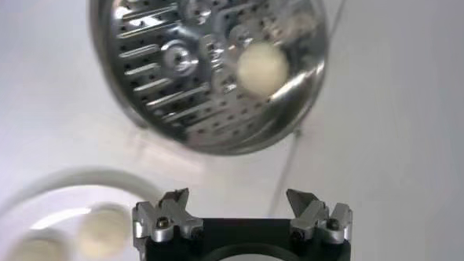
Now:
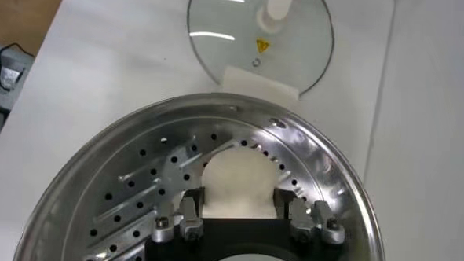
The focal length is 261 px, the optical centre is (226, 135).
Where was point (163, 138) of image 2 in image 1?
out of view
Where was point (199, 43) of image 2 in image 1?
out of view
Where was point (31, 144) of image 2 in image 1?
out of view
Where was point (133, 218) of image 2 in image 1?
[158, 7]
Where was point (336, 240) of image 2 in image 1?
on the gripper
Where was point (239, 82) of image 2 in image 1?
out of view
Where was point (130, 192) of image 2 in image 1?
out of view
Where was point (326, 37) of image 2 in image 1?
out of view
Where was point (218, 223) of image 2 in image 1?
on the gripper
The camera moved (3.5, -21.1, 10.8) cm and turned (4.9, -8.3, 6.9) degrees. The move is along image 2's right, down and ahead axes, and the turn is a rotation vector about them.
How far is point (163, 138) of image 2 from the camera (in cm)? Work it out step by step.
In image 1: out of view, so can't triangulate
Depth by eye ≈ 27.3 cm
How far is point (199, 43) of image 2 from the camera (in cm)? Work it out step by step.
In image 1: out of view, so can't triangulate
Depth by eye ≈ 45.9 cm
